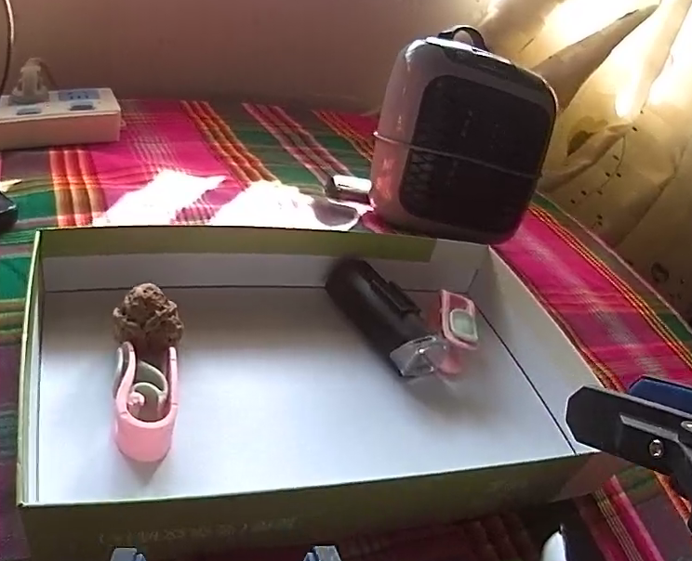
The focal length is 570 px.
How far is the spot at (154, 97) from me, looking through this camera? 553mm
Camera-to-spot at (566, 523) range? 219mm
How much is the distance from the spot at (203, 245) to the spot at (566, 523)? 204mm
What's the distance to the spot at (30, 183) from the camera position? 329mm
